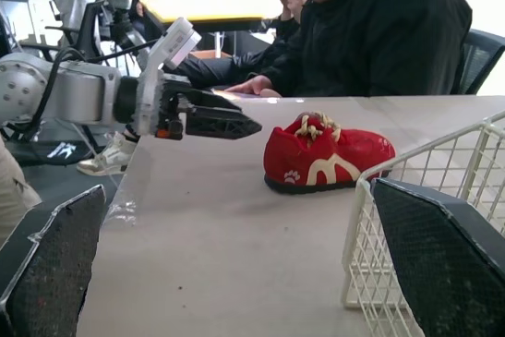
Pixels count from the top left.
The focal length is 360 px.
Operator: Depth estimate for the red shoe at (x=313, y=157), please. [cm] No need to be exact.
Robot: In this image, the depth of the red shoe at (x=313, y=157) is roughly 37 centimeters.
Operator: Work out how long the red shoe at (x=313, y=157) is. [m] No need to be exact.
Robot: In real life, the red shoe at (x=313, y=157) is about 0.14 meters long.
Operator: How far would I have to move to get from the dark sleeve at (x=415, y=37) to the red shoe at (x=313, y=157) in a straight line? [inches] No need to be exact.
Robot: Straight-line distance, the dark sleeve at (x=415, y=37) to the red shoe at (x=313, y=157): 19 inches.
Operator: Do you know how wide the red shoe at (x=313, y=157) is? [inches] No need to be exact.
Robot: The physical width of the red shoe at (x=313, y=157) comes out to 3 inches.
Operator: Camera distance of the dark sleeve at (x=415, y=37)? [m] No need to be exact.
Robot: The dark sleeve at (x=415, y=37) appears at a camera distance of 0.69 meters.
